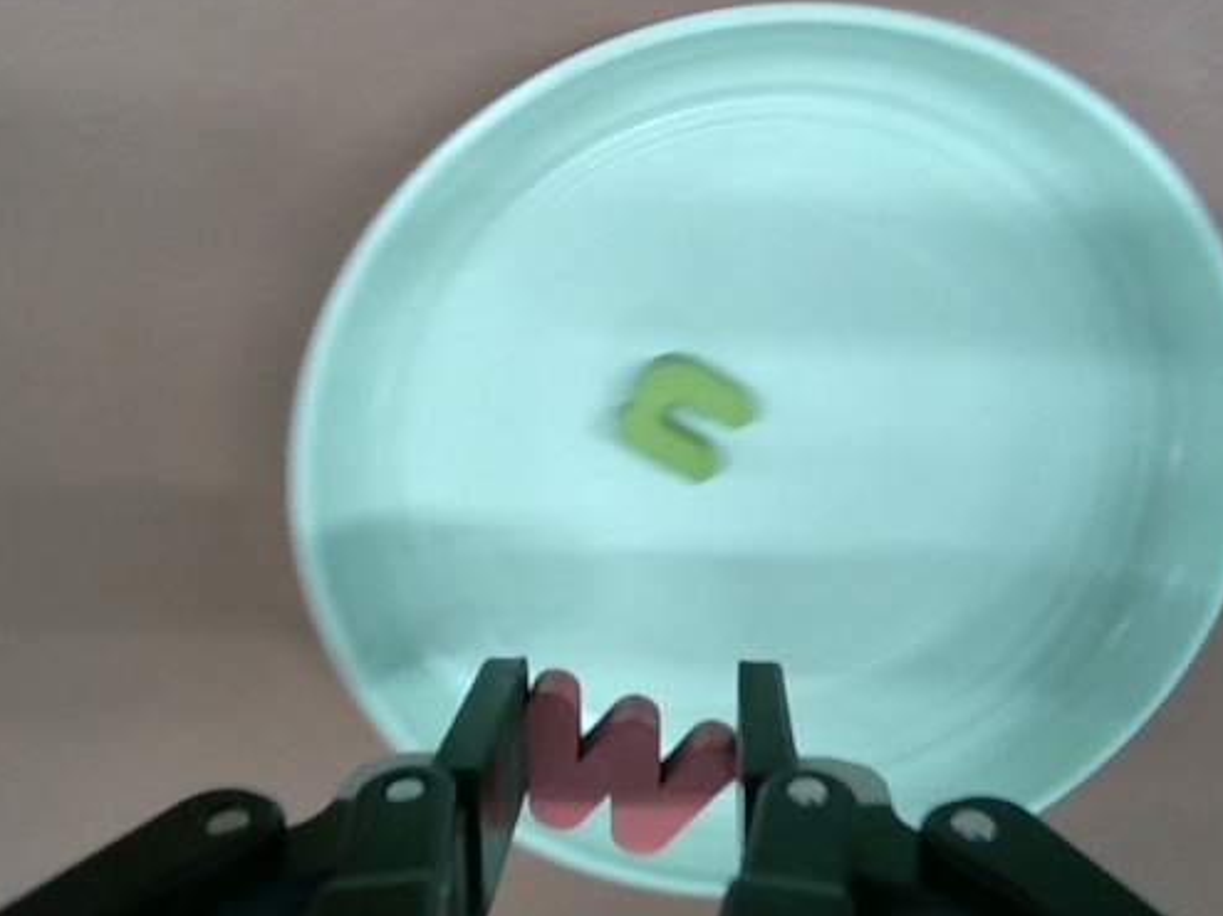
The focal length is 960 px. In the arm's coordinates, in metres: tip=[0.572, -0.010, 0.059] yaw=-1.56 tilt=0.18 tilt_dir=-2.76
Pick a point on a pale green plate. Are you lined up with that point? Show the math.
Pale green plate: pixel (949, 305)
Where the gripper would land: (636, 719)
Error right in the image ≈ 0.071 m
Error up in the image ≈ 0.058 m
Image right, in the arm's axes = (cos(yaw), sin(yaw)) = (cos(-1.56), sin(-1.56)) = (0.011, -1.000)
Image up, in the arm's axes = (-sin(yaw), cos(yaw)) = (1.000, 0.011)
Move = error right * image right + error up * image up = 0.071 * (0.011, -1.000) + 0.058 * (1.000, 0.011) = (0.059, -0.070) m
Goal = tip + move = (0.572, -0.010) + (0.059, -0.070) = (0.631, -0.080) m
Distance to move = sqrt(0.059^2 + (-0.070)^2) = 0.092 m
Lined up (within 0.02 m)? 0.092 >= 0.02, so no
